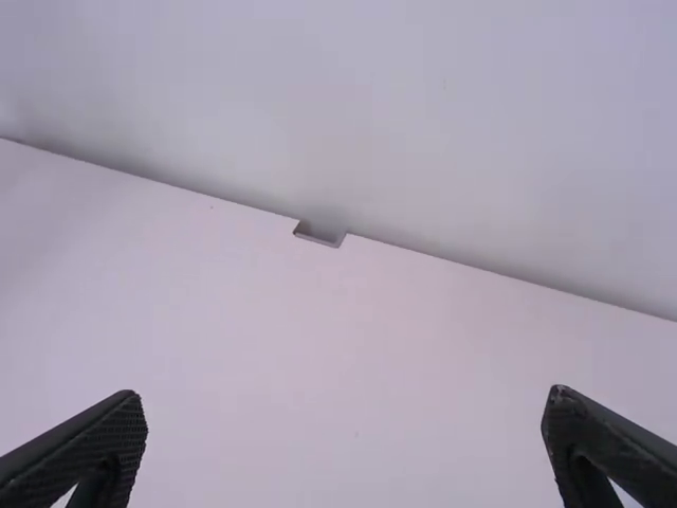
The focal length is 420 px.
<question>What's the range from the camera to pixel (386, 214), in millimeters?</question>
<answer>522 mm.</answer>
<question>Which object, pixel (635, 357) or pixel (615, 75), has more distance to the camera?</question>
<answer>Pixel (635, 357).</answer>
<question>What's the spatial distance between pixel (223, 275) and pixel (635, 357), in millimeters?</question>
<answer>447 mm.</answer>
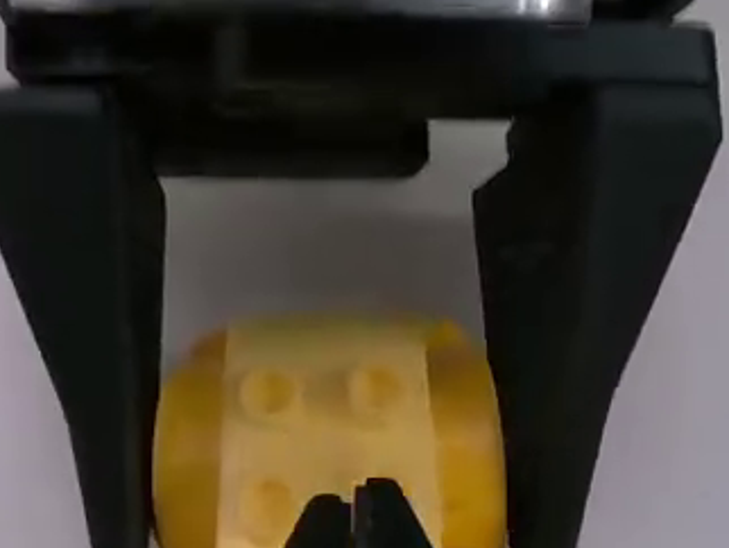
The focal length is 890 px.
<question>What's the range from the camera to pixel (610, 118), in millimeters?</question>
<answer>117 mm.</answer>
<question>Which object, pixel (84, 62) or pixel (306, 415), has more distance to the camera?</question>
<answer>Pixel (306, 415).</answer>
<question>What's the spatial distance between pixel (678, 478) and pixel (306, 415), in millimeters?</question>
<answer>78 mm.</answer>
